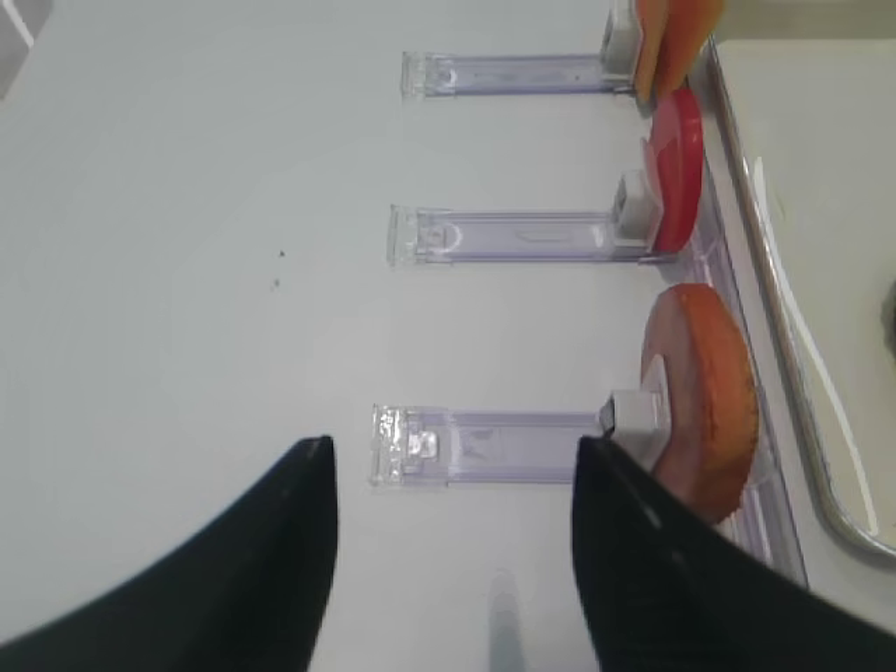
Query: From the fingertips, how far forward (along the gripper axis) is the cheese at column 671, row 34? In centimeters, please.
Result: 32.1
Query: how much to nudge the hand left or right for the cheese at column 671, row 34
In centimeters, please. Positive means right.
Result: +12.9
Query: vertical gripper-frame offset to the cheese at column 671, row 34? In centimeters, please. Use signs: + is down.
Result: -7.1
